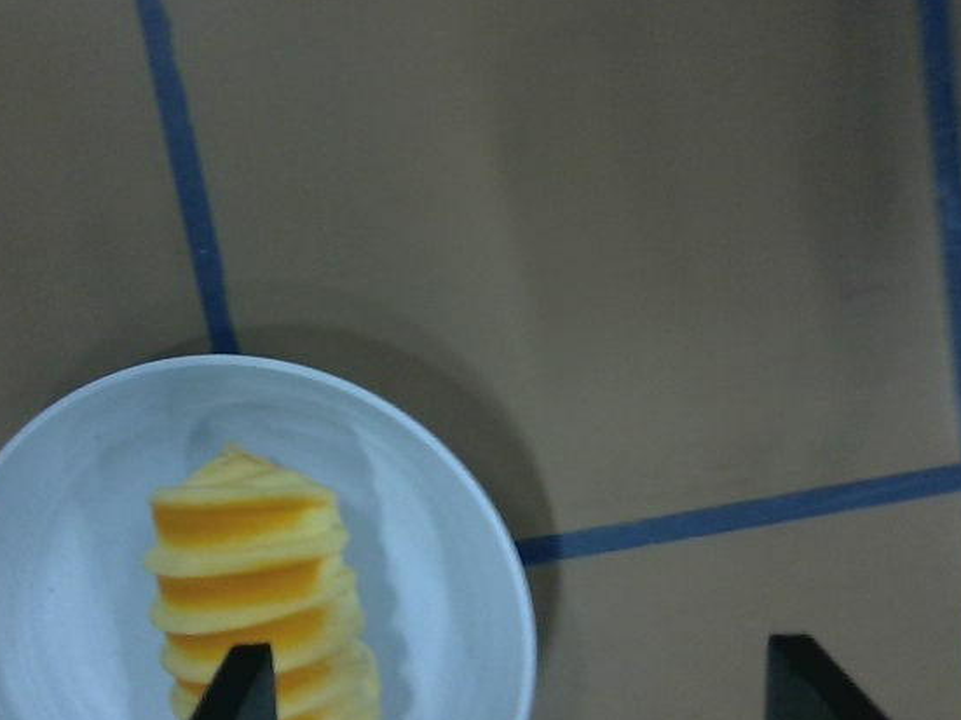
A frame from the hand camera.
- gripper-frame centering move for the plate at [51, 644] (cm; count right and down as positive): -15.8, 5.8
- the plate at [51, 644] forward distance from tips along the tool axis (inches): 5.0
